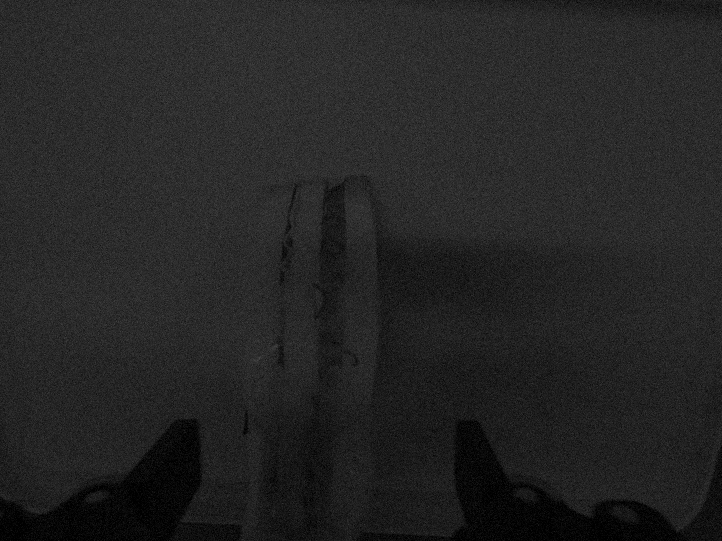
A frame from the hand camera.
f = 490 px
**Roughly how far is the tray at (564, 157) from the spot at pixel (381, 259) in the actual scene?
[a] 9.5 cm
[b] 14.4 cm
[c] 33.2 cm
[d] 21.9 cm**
a

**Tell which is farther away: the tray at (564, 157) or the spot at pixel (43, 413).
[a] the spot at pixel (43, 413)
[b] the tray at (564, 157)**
a

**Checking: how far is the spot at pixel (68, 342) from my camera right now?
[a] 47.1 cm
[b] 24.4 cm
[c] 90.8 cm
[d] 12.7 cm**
b

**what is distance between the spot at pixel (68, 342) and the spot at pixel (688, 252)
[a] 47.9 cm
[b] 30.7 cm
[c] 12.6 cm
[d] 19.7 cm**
b

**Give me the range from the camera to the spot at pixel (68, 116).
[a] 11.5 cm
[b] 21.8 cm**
b

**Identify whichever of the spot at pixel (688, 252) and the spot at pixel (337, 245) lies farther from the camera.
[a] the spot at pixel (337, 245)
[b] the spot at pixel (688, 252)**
b

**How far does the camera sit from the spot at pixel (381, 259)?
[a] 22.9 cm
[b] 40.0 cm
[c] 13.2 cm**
a

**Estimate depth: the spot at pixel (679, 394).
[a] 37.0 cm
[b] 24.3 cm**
b

